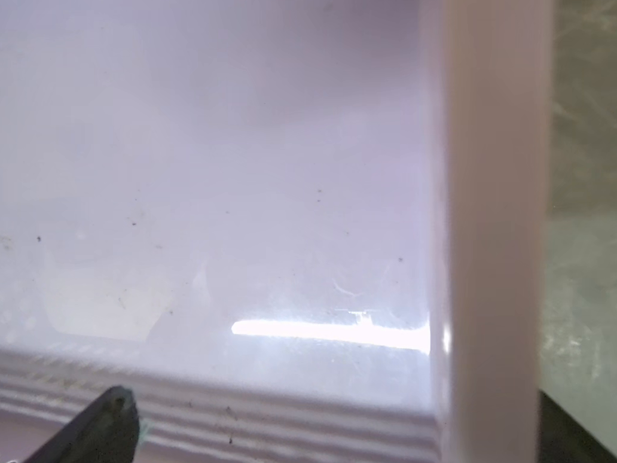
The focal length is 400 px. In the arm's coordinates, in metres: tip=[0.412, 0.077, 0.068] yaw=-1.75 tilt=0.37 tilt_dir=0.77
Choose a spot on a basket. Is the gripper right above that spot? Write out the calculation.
Basket: at (98, 71)
Where the gripper would land: (367, 285)
Error right in the picture ≈ -0.113 m
Error up in the picture ≈ 0.071 m
Picture right, in the arm's axes = (cos(yaw), sin(yaw)) = (cos(-1.75), sin(-1.75)) = (-0.178, -0.984)
Picture up, in the arm's axes = (-sin(yaw), cos(yaw)) = (0.984, -0.178)
Move = error right · picture right + error up · picture up = -0.113 · (-0.178, -0.984) + 0.071 · (0.984, -0.178) = (0.090, 0.099) m
Target = tip + move = (0.412, 0.077) + (0.090, 0.099) = (0.502, 0.176) m
Length of the move = √(0.090² + 0.099²) = 0.134 m
Lined up (within 0.02 m)? 0.134 ≥ 0.02, so no
